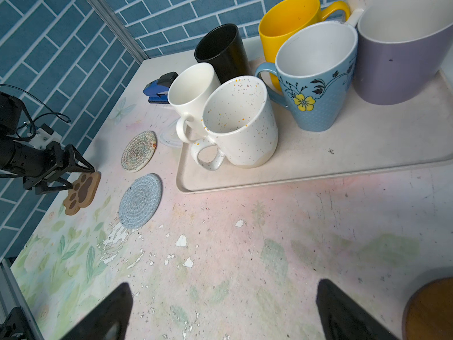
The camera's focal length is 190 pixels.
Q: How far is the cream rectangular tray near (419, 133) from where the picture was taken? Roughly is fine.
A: Approx. 0.23m
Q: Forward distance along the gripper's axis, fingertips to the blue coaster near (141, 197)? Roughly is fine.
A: Approx. 0.27m
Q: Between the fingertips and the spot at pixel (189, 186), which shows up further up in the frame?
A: The spot at pixel (189, 186)
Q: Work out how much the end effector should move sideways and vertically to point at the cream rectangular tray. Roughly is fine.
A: Right: 0.23m, up: 0.03m
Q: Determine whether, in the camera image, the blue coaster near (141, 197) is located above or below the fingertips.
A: Above
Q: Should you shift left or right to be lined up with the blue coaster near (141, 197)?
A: Left
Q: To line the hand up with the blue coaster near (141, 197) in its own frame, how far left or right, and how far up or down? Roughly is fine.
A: Left: 0.16m, down: 0.12m
